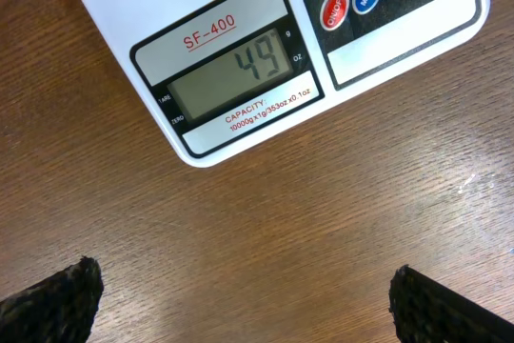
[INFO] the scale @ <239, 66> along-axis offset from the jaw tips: 6.9 cm.
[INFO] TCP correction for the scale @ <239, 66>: Left: 0.5 cm; up: 5.5 cm.
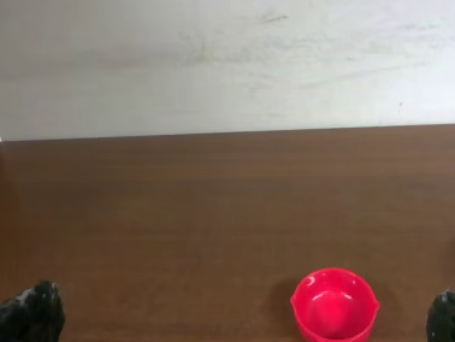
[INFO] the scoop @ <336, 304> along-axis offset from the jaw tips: 15.1 cm.
